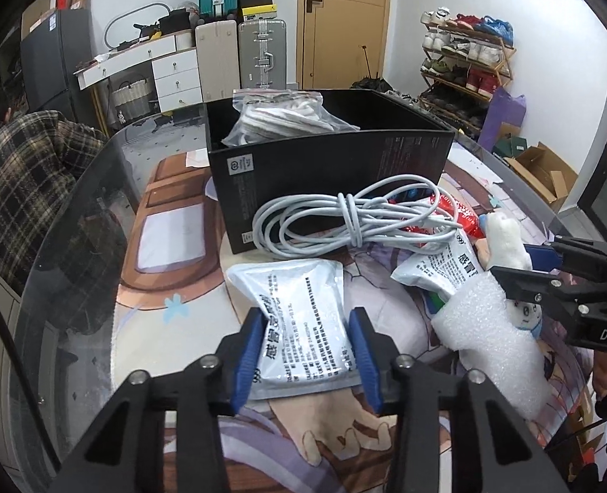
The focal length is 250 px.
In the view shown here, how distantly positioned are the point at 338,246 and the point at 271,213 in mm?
43

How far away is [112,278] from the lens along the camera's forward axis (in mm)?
144

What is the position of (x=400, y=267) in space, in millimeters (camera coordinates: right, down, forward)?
(57, 12, 138)

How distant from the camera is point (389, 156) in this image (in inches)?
5.75

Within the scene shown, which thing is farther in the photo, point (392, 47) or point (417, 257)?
point (392, 47)

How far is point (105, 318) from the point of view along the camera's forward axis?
122mm

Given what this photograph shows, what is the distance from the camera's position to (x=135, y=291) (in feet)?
0.449

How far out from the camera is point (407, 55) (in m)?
1.685

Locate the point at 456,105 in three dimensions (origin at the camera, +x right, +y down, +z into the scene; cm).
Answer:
(101.7, -95.0, 122.7)

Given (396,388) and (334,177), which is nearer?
(396,388)

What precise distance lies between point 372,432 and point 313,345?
5.3 centimetres

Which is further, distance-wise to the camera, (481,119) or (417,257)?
(481,119)

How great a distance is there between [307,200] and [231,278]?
2.34 inches

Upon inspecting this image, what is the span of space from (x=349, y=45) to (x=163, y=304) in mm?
2633

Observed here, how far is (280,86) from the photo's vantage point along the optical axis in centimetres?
159.4

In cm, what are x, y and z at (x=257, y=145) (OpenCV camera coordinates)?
(-2.3, -4.9, 11.3)

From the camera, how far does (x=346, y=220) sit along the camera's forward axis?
0.129 meters

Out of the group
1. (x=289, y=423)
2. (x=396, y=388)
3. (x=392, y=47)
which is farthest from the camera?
(x=392, y=47)

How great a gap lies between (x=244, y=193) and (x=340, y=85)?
2584mm

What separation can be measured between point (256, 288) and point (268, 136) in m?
0.078

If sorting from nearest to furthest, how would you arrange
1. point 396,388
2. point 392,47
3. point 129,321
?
point 396,388
point 129,321
point 392,47

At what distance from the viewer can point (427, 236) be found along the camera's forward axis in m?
0.127

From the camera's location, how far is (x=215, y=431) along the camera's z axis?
0.050 metres
